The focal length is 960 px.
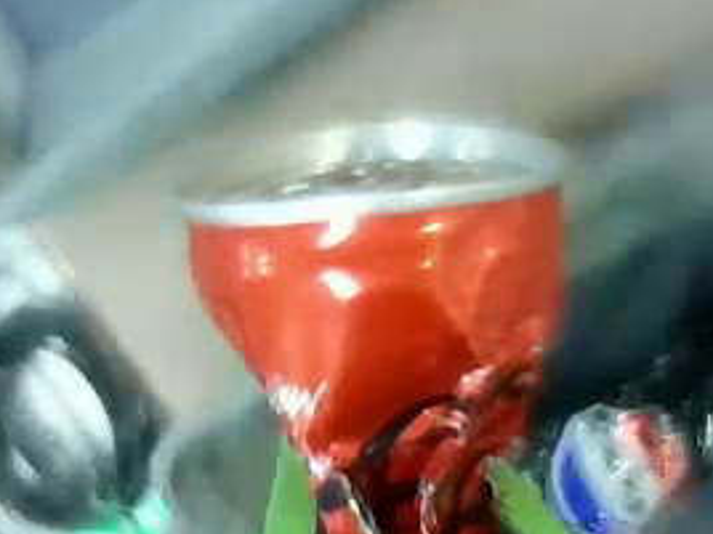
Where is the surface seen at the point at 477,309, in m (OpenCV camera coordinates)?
(0.015, 0.005, 0.123)

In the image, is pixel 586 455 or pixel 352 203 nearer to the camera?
pixel 352 203

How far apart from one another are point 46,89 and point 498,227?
0.261 m

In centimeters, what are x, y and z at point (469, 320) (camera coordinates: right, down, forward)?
(1.4, 0.7, 12.3)

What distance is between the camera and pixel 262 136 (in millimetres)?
337

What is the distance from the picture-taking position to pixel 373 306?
12.1cm

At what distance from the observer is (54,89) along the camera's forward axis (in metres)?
0.335

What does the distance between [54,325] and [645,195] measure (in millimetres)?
387

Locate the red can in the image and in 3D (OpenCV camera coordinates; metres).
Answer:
(379, 280), at (0.003, 0.002, 0.120)

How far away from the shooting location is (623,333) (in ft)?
1.024

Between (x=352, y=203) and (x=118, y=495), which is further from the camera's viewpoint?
(x=118, y=495)

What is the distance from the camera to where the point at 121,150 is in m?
0.289

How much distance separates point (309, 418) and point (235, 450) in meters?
0.182

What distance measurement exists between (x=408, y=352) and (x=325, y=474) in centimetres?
2.1

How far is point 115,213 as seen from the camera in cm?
36.7

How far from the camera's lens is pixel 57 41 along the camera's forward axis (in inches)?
13.33

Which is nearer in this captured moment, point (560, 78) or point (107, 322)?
point (560, 78)

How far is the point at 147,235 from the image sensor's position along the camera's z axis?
366 millimetres
